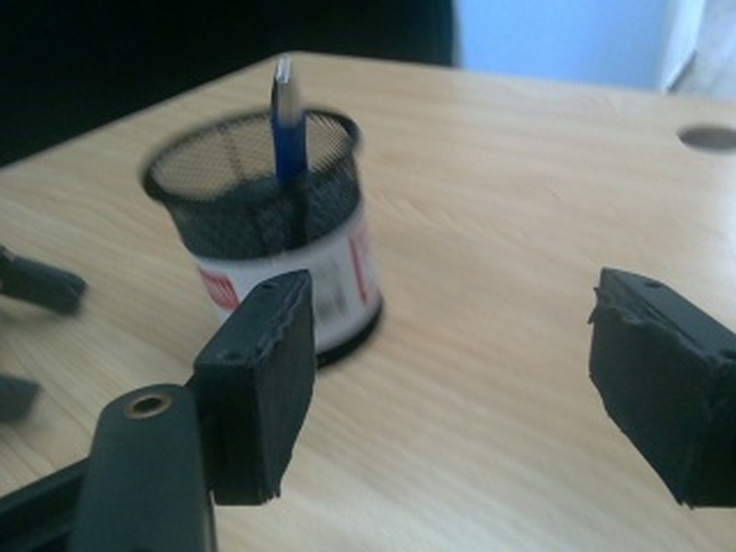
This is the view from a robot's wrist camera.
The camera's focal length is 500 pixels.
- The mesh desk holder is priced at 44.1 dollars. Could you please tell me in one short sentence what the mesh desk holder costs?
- The mesh desk holder costs 44.1 dollars.
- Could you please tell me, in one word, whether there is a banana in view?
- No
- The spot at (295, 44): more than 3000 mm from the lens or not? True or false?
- false
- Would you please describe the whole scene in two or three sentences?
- A black mesh holder with a white and red label stands on a light wood-grain desk, with a blue and silver pen inside it. Dark gripper fingers reach in from the left and right edges. The picture is slightly blurry, and the background is dark on the left and pale blue on the right.
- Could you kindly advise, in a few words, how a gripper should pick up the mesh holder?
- Grip its sides gently, keeping it upright.
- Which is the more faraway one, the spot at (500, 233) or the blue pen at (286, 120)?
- the spot at (500, 233)
